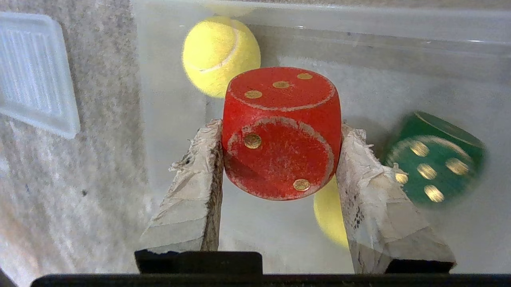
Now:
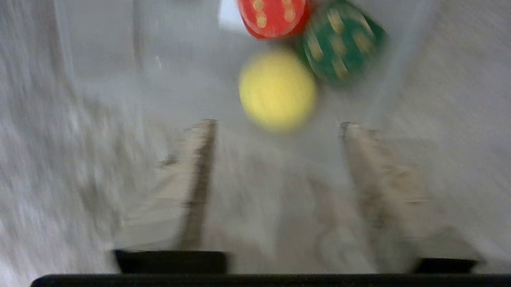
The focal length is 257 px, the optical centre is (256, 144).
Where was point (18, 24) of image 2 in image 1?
[110, 123]
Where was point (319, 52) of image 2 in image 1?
[402, 175]
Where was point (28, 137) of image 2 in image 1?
[109, 213]
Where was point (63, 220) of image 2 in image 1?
out of view
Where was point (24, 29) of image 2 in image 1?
[114, 127]
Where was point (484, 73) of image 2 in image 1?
out of view
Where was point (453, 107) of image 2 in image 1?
out of view
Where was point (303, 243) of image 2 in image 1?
out of view
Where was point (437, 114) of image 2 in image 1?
out of view
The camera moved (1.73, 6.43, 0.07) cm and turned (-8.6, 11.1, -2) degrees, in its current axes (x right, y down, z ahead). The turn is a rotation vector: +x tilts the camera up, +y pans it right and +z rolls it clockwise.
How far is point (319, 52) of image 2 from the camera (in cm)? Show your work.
Same point in image 1: (402, 175)
Lens distortion: small
Without the rotation = (402, 175) rotated by (8.6, -11.1, 2) degrees = (341, 139)
Parallax in y = 139 − 52 = 87 px
Pixels from centre = 139 − 144 = -5 px
Depth = (focal length × move down − pixels from centre × move ahead) ÷ parallax = (257 × 6.43 − (-5) × 0.07) ÷ 87 = (1652.51 − (-0.35)) ÷ 87 = 1652.86 ÷ 87 = 19.0 cm
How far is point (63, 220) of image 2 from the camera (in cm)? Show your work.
Same point in image 1: out of view, so can't triangulate
Depth by eye ≈ 51.0 cm
